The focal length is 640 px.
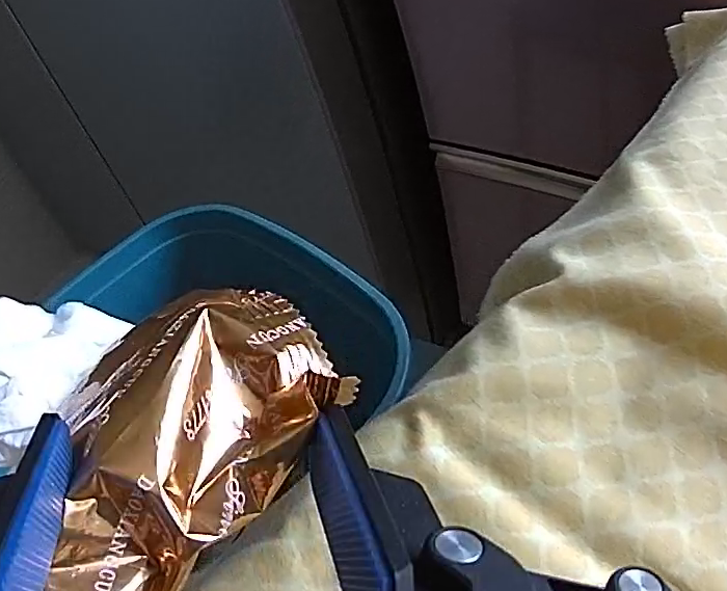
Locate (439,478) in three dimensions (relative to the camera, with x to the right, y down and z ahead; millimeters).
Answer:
(20, 44, 153)

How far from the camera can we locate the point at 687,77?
0.240 m

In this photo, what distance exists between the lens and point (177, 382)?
12.3 cm

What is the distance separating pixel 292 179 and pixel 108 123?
0.340 meters

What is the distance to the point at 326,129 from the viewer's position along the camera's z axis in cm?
62.6

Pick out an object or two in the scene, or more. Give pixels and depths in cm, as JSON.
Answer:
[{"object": "gold foil wrapper", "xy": [183, 447], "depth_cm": 11.6}, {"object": "yellow cloth", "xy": [702, 384], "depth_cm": 14.9}]

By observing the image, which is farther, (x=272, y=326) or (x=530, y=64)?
(x=530, y=64)

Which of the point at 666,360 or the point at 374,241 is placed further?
the point at 374,241

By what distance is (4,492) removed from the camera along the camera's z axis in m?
0.083

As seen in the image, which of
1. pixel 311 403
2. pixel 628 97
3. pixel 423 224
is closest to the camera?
pixel 311 403

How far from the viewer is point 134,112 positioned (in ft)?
2.616

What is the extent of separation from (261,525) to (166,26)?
1.990 feet

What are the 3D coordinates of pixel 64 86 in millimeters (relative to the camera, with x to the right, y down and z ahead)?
(-435, -318, 843)

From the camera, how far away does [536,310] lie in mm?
178

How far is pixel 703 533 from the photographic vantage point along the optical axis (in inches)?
5.02

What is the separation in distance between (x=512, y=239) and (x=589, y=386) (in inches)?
23.35

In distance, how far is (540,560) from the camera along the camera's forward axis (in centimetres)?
13.4

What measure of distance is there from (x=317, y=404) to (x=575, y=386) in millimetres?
72
